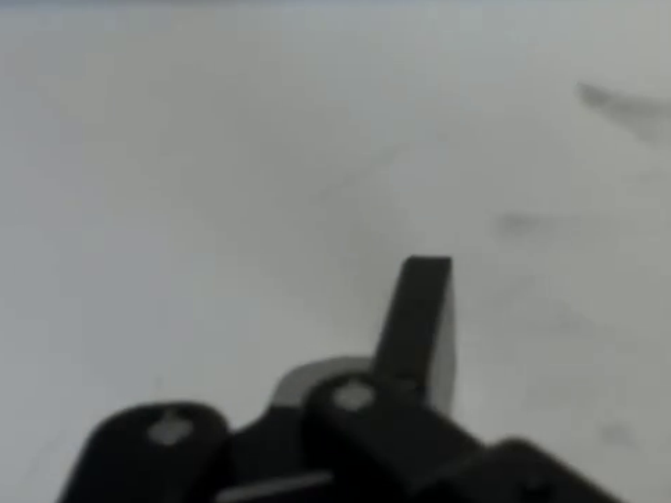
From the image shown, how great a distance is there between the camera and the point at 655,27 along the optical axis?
0.464 ft

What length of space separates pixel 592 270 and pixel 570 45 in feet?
0.111

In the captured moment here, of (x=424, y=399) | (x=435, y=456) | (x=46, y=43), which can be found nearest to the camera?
(x=435, y=456)

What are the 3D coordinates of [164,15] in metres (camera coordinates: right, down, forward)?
(-0.027, -0.038, 0.170)

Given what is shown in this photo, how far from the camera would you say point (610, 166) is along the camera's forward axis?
0.477 ft

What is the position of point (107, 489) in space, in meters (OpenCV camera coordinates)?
(-0.021, 0.023, 0.106)

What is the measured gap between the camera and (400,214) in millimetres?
158

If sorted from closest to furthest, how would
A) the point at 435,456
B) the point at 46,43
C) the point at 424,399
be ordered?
the point at 435,456 → the point at 424,399 → the point at 46,43

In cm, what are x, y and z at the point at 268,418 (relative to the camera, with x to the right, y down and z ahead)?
(-0.7, 1.9, 12.5)

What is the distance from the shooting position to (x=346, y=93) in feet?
0.524

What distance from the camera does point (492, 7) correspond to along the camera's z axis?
0.150 m

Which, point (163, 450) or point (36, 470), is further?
point (36, 470)

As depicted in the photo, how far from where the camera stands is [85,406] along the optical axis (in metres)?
0.179

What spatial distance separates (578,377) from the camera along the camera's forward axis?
14.9cm

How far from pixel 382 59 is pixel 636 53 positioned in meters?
0.039

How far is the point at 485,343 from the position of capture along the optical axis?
154mm

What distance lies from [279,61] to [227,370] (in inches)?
1.95

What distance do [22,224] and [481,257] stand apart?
7.8cm

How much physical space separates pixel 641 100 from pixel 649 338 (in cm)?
3.5

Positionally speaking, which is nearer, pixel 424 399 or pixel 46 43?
pixel 424 399

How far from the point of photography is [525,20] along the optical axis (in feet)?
0.487

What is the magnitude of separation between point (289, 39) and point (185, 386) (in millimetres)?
58
